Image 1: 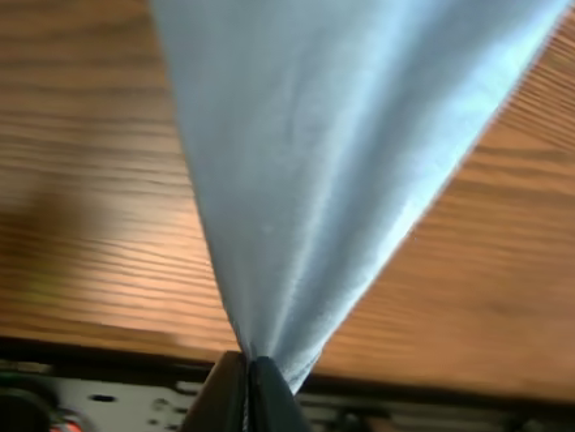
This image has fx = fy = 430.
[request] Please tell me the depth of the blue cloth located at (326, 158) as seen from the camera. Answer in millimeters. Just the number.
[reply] 218
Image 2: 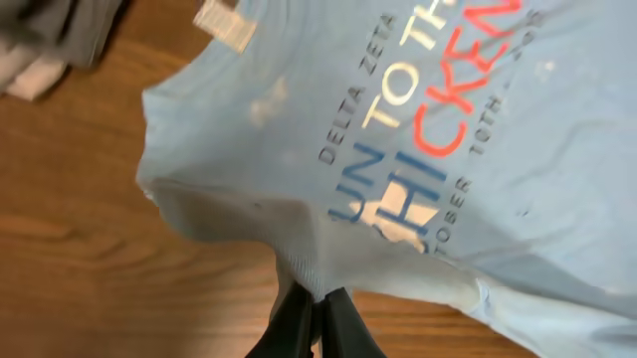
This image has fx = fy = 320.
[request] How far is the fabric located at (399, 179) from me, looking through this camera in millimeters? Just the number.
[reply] 305
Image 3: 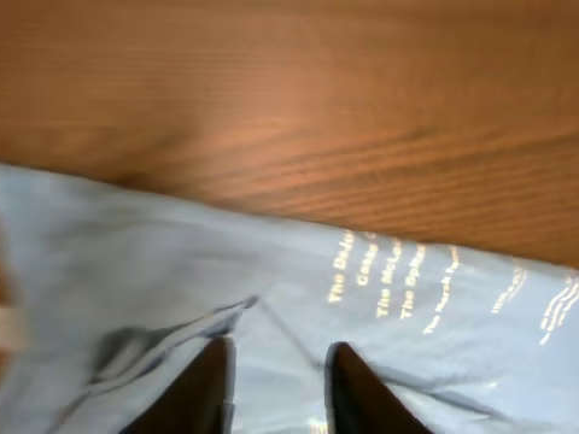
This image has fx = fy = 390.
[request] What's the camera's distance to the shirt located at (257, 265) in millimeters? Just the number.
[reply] 287
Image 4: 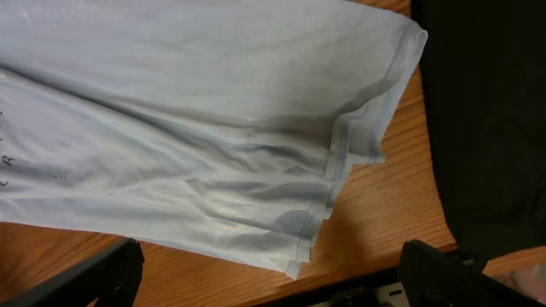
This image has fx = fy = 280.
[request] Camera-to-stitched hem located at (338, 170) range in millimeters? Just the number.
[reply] 309
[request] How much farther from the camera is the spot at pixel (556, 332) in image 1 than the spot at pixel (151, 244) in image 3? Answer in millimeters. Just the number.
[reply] 88
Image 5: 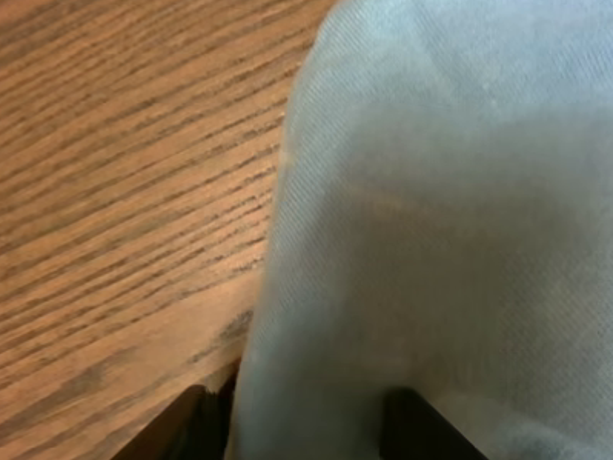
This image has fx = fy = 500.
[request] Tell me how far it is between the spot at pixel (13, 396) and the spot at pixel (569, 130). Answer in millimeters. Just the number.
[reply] 142
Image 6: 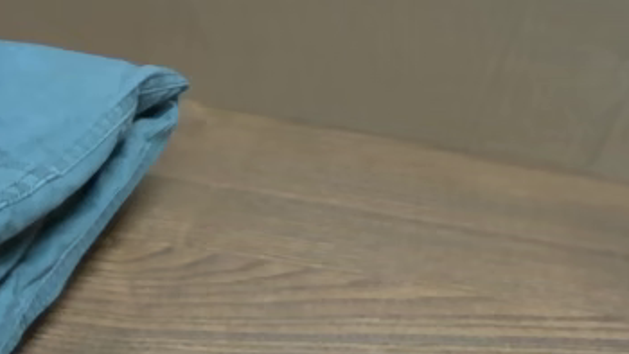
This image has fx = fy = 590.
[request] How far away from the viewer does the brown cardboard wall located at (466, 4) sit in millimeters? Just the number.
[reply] 560
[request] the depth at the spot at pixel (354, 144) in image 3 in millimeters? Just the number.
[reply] 299
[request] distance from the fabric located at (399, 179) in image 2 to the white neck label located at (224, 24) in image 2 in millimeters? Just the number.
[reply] 208
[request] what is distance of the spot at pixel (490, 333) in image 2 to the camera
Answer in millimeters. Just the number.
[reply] 327
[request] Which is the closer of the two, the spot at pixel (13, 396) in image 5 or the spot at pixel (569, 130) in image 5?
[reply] spot at pixel (569, 130) in image 5
